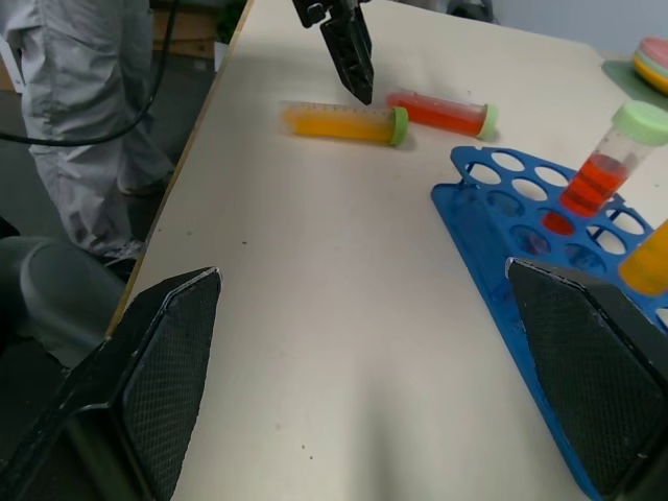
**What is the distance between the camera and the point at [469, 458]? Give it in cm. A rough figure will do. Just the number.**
20

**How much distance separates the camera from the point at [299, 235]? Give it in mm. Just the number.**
284

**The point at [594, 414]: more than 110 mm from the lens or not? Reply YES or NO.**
NO

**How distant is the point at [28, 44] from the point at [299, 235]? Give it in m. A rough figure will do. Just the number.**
0.81

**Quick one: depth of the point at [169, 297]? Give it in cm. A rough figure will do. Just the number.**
7

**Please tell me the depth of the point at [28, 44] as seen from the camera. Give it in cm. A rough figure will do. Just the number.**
76

